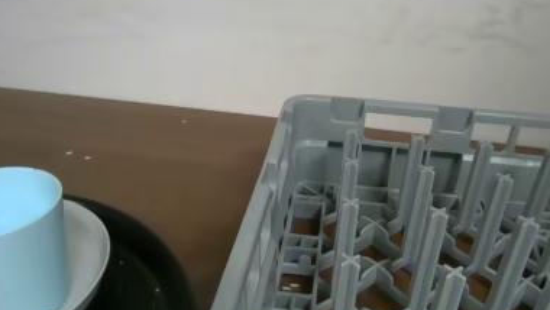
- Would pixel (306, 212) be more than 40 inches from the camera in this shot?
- No.
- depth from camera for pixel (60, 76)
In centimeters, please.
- It's 68.4 centimeters away.
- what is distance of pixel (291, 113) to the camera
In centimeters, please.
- Close to 39.6 centimeters.
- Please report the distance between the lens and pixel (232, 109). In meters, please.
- Looks like 0.656 meters.
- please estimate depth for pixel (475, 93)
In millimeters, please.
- The depth is 582 millimeters.
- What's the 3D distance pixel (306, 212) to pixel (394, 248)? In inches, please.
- 3.5 inches or so.
